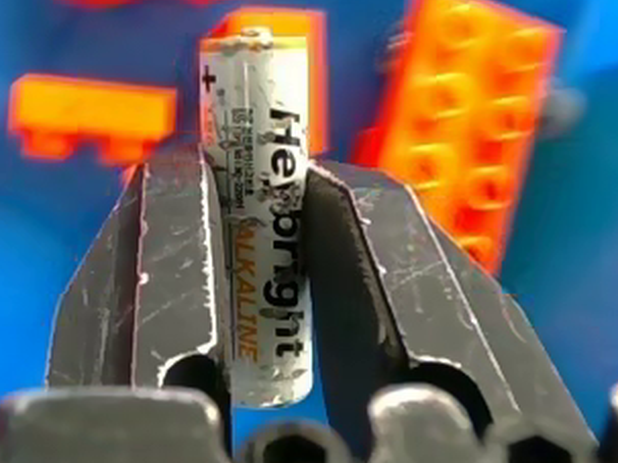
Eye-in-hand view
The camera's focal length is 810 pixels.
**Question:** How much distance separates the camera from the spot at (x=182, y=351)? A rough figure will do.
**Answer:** 6 centimeters

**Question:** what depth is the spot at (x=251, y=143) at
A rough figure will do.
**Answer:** 10 centimeters

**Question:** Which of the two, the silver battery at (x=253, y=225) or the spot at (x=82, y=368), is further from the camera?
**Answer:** the silver battery at (x=253, y=225)

